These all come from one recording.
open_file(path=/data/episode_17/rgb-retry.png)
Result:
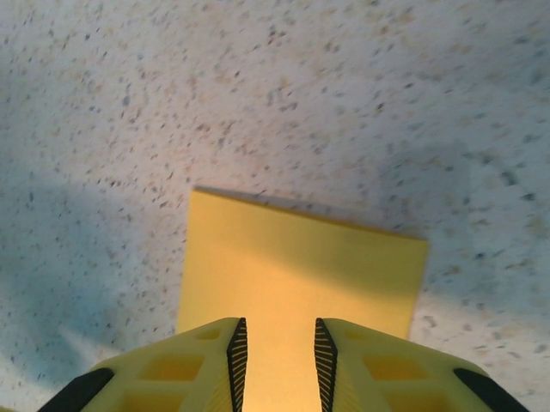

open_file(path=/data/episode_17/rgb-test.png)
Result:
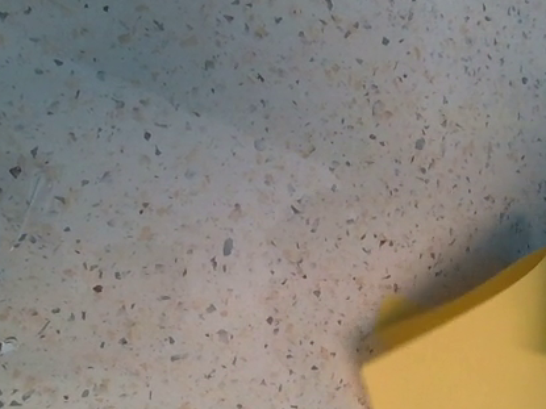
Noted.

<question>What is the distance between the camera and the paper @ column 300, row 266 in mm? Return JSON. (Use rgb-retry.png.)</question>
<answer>{"estimate_mm": 129}</answer>
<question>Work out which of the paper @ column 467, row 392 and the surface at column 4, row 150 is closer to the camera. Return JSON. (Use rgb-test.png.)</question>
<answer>{"estimate": "surface at column 4, row 150"}</answer>
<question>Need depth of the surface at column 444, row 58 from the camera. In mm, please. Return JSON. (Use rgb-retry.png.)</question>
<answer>{"estimate_mm": 104}</answer>
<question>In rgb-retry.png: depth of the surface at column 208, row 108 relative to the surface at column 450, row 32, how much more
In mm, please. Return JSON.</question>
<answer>{"estimate_mm": 35}</answer>
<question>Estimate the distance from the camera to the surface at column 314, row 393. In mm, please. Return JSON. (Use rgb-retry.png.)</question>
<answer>{"estimate_mm": 132}</answer>
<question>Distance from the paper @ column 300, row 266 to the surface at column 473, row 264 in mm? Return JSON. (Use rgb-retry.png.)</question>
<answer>{"estimate_mm": 58}</answer>
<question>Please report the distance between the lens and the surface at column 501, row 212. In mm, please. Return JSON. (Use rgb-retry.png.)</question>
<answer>{"estimate_mm": 102}</answer>
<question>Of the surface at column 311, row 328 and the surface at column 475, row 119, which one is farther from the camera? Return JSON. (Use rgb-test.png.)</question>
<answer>{"estimate": "surface at column 475, row 119"}</answer>
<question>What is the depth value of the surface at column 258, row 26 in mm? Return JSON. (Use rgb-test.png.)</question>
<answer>{"estimate_mm": 163}</answer>
